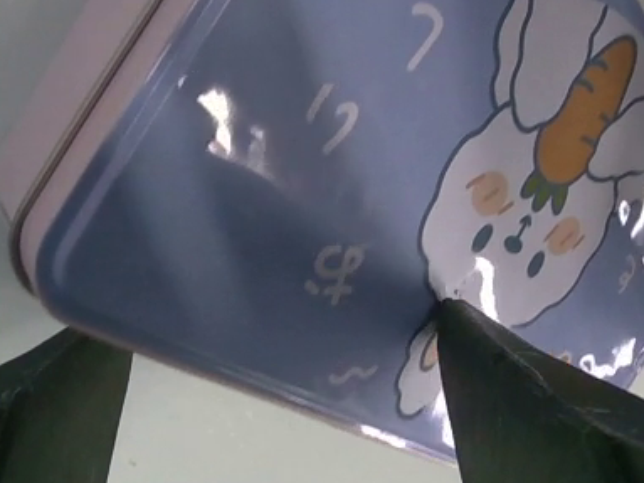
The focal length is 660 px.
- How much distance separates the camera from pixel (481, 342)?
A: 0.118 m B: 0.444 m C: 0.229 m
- A
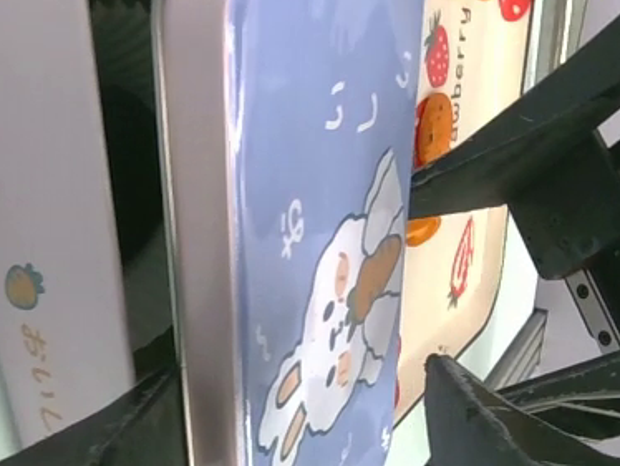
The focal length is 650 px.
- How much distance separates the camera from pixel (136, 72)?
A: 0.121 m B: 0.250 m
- A
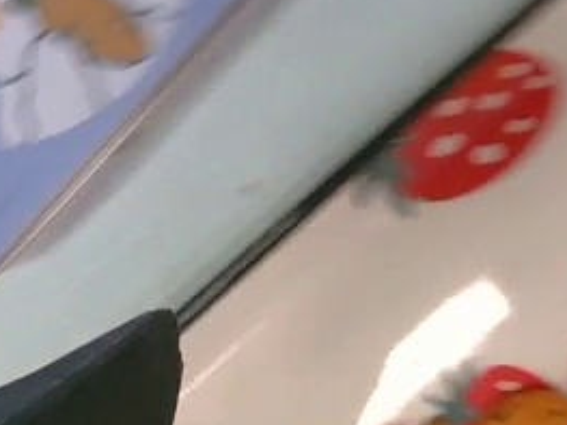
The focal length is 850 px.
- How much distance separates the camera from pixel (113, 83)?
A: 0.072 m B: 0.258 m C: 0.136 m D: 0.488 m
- B
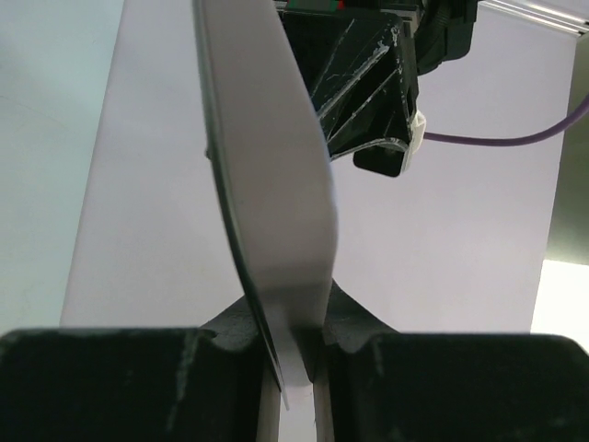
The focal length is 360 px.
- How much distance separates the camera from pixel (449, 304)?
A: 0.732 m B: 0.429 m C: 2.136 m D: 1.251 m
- A
